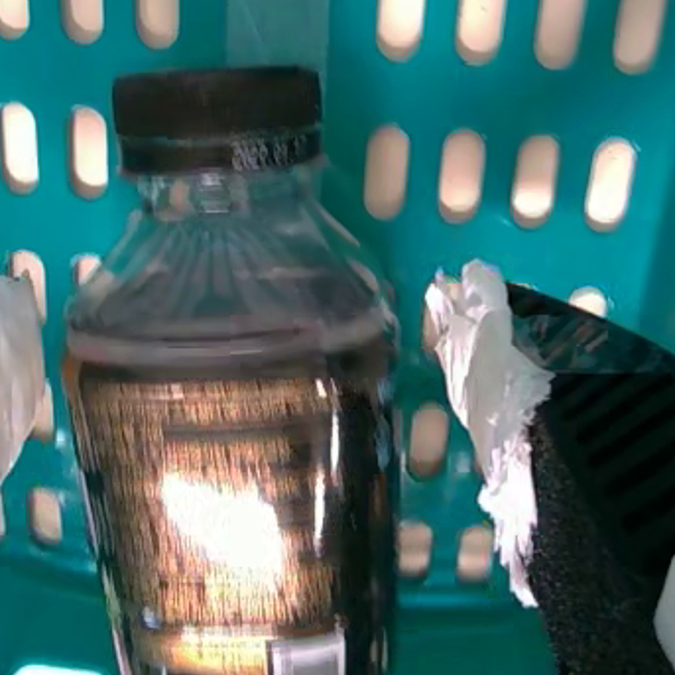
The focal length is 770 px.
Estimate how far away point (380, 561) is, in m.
0.15
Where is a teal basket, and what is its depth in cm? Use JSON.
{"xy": [575, 99], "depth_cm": 18.0}
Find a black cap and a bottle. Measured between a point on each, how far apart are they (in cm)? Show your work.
Black cap: pixel (189, 119), depth ~ 13.0 cm
Bottle: pixel (229, 335), depth ~ 12.7 cm
Difference in the image plane ~ 3.7 cm
Depth difference = 13.0 - 12.7 = 0.3 cm
Straight-line distance = sqrt(difference in the image plane**2 + depth difference**2) = sqrt(3.7**2 + 0.3**2) = 3.7 cm
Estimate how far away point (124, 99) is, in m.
0.13
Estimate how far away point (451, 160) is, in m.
0.19
